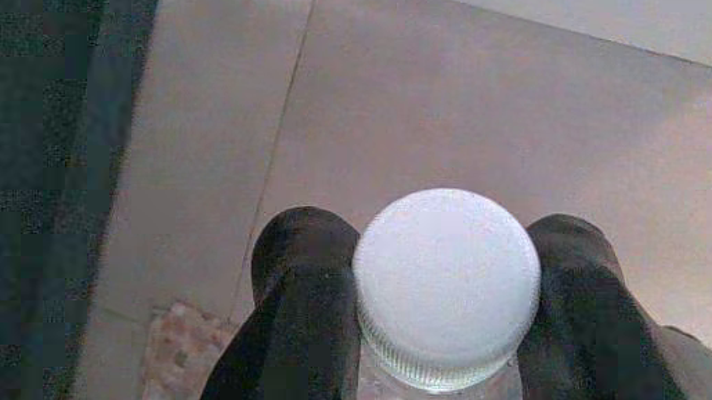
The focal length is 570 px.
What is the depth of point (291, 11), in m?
0.67
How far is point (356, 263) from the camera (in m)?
0.08
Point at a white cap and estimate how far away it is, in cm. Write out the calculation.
Location: (447, 270)
Endpoints: (437, 190), (460, 388)
Size in the image = √((460 − 437)² + (388 − 190)²) = 199 px
True size ≈ 3.0 cm
Distance from the camera = focal length × true size / size in the image = 570 × 3.0 / 199 = 8.6 cm
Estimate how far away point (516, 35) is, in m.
0.62
